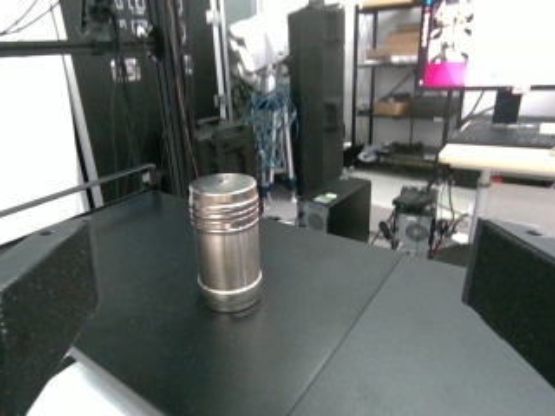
Operator: I need the length of the ribbed silver metal canister.
Robot: 85 mm.
Operator: Hey, how wide's the ribbed silver metal canister?
Robot: 36 mm.
Operator: What is the distance between the camera and the ribbed silver metal canister?
Robot: 208 mm.
